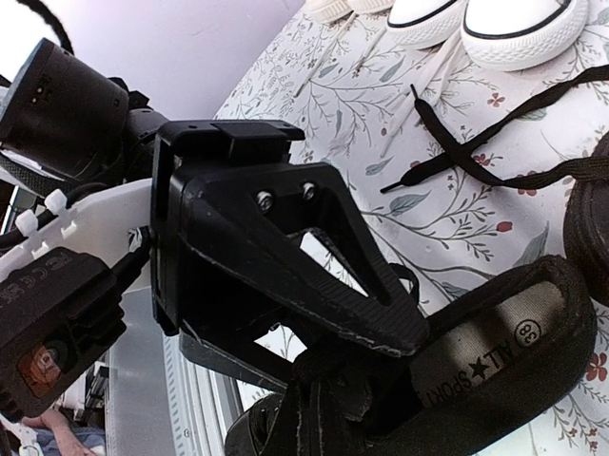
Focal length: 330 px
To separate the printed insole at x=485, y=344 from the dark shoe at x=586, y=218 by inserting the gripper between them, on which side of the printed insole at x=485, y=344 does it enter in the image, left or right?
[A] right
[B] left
A
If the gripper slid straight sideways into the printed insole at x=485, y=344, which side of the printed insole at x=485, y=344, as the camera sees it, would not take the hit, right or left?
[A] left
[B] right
B
